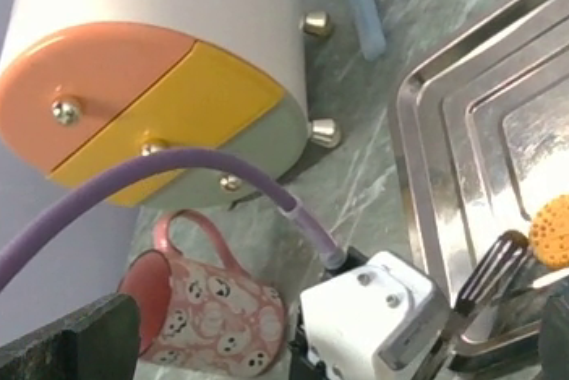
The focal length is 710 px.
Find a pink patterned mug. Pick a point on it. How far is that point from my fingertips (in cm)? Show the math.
Where the fingertips would meet: pixel (337, 319), depth ≈ 14.9 cm
Pink patterned mug: pixel (211, 310), depth ≈ 54.4 cm
Forward = object depth − fingertip depth = 54.4 − 14.9 = 39.5 cm
Right of the fingertips ≈ -11.3 cm
Down from the fingertips ≈ 4.3 cm
Distance = √(forward² + right² + down²) = √(39.5² + (-11.3)² + 4.3²) = 41.3 cm
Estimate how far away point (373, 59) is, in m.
0.620
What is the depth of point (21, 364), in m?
0.102
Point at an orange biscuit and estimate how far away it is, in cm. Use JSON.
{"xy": [568, 229], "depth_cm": 42.6}
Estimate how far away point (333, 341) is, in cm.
32.2
